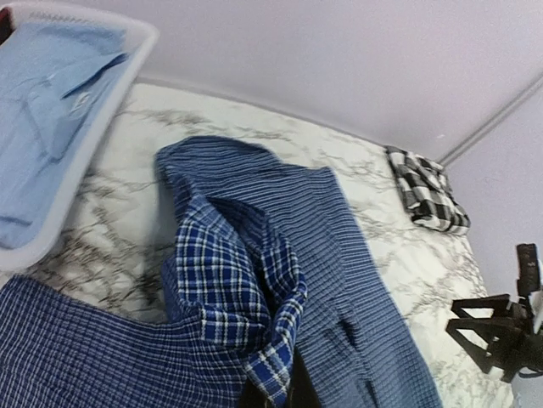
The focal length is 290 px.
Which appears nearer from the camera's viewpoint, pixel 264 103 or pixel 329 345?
pixel 329 345

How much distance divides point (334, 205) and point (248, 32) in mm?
299

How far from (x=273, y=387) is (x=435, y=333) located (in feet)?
1.547

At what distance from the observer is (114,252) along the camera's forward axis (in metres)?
0.256

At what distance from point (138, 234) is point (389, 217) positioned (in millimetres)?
423

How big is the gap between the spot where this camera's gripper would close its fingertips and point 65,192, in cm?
17.6

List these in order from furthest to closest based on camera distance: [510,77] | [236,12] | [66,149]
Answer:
[510,77] → [236,12] → [66,149]

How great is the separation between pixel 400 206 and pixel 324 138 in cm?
20.9

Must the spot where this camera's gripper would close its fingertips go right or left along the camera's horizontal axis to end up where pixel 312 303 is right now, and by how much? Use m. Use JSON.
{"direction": "right", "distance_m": 0.039}

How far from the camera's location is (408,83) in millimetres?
516

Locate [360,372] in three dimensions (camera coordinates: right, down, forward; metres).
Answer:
(0.099, 0.193, 0.294)

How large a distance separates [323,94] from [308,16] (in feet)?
0.564

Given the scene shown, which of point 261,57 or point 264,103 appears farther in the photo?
point 264,103

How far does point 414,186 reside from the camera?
1.775 ft

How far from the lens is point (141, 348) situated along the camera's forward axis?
20.8cm

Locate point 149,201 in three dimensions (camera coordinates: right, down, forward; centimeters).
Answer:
(-14.4, -0.9, 30.3)

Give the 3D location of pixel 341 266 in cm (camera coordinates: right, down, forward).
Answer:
(8.5, 7.4, 36.4)

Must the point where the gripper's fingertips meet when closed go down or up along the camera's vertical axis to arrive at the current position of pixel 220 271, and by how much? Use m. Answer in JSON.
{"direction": "up", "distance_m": 0.019}

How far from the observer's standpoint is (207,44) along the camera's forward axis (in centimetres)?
38.9

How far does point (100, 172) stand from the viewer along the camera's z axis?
11.37 inches

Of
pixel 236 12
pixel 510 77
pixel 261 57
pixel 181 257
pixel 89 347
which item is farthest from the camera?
pixel 510 77

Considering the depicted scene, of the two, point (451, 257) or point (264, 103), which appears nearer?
point (264, 103)

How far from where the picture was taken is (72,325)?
0.638ft

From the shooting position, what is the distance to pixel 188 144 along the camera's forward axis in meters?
0.351

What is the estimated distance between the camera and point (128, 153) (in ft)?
1.050

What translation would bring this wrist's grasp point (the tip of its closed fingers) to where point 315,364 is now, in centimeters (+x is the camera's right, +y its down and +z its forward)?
(4.0, 11.3, 18.4)

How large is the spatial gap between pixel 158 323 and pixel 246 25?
16.31 inches
